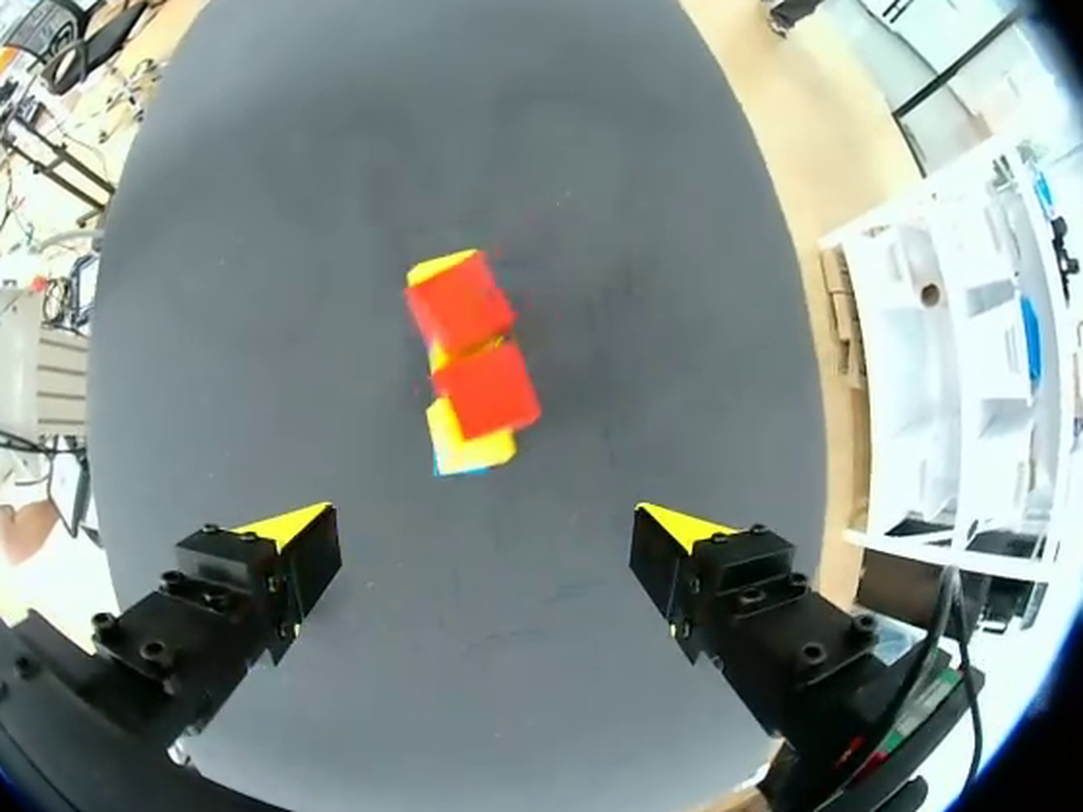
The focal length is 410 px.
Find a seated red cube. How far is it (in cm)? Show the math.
Pixel: (490, 389)
Endpoints: (453, 406), (528, 380)
Apparent size = sqrt((528 - 453)^2 + (406 - 380)^2) = 79 px
Physical size: about 2.8 cm
Depth = focal length * physical size / apparent size = 410 * 2.8 / 79 = 14.5 cm
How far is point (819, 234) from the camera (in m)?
1.178
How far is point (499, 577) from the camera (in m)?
0.252
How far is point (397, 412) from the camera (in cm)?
25.9
